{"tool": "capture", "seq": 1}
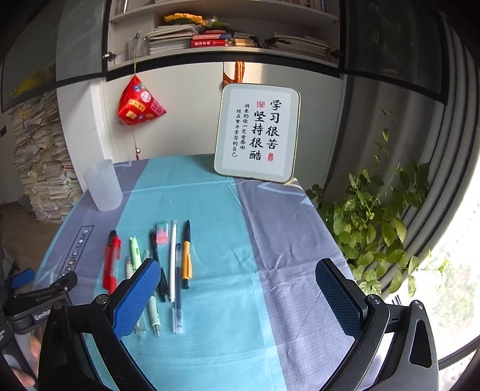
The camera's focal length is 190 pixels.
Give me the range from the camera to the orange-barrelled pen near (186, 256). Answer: Close to 25.9 cm.
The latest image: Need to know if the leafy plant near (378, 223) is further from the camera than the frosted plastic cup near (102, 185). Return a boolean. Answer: True
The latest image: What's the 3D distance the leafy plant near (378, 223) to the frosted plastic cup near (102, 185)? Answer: Around 75.7 cm.
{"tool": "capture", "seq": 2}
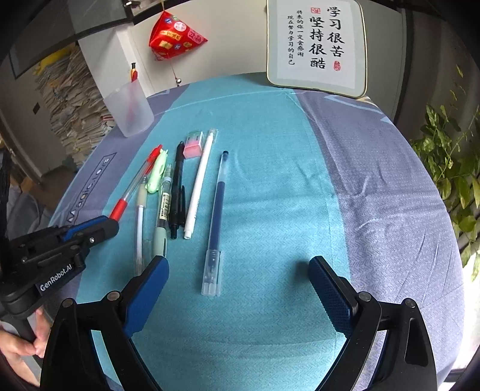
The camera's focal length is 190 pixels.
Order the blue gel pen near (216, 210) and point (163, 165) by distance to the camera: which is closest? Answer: The blue gel pen near (216, 210) is closer to the camera.
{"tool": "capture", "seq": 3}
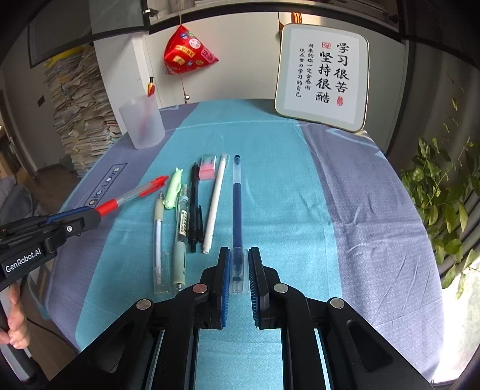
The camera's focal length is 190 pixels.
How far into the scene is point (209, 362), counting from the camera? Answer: Maybe 9.9 cm.
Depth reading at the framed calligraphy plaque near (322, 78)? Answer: The camera is 27.8 cm from the framed calligraphy plaque near (322, 78).
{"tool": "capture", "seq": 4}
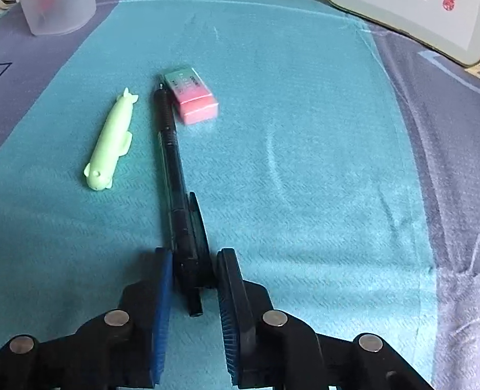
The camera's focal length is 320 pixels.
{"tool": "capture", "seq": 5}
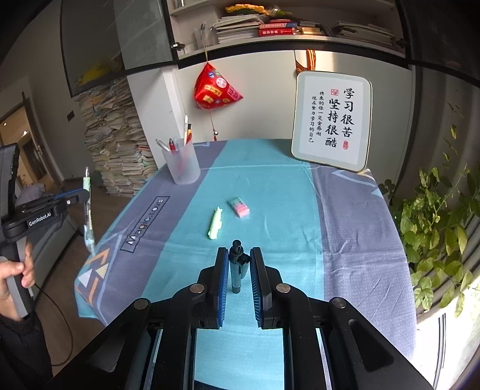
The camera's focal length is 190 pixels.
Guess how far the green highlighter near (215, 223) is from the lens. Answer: Approximately 30.4 cm.
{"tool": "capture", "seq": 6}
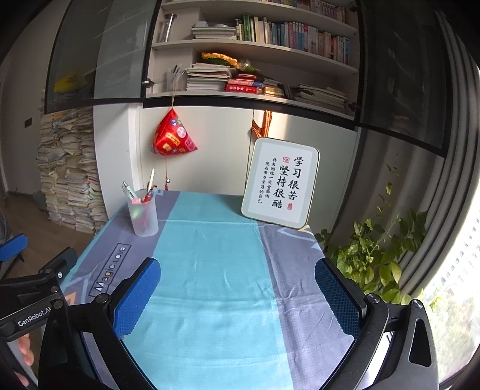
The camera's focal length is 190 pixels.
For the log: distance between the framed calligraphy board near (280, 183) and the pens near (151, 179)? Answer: Best guess: 34.1 cm.
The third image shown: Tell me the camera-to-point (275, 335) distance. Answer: About 11.1 cm.
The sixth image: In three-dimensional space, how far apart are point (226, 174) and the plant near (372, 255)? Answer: About 69.2 cm, straight-line.
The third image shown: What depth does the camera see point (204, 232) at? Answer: Roughly 17.6 cm.
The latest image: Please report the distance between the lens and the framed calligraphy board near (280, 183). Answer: The framed calligraphy board near (280, 183) sits about 50.7 cm away.
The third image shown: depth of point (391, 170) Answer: Close to 21.7 cm.
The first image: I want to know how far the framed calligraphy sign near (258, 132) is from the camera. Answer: About 41.2 cm.
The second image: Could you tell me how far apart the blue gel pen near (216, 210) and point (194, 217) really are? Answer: Roughly 1.9 cm.
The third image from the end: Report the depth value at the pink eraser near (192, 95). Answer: I'd say 17.0 cm.
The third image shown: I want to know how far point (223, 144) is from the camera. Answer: It's roughly 29.1 cm from the lens.
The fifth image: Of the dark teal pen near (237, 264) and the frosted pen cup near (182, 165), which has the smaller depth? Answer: The dark teal pen is the nearer one.
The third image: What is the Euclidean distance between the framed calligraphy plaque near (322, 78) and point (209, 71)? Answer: Best guess: 47.3 cm.
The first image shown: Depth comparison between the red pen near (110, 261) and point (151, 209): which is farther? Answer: Point (151, 209) is more distant.
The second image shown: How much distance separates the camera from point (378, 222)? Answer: Estimated at 11.7 cm.
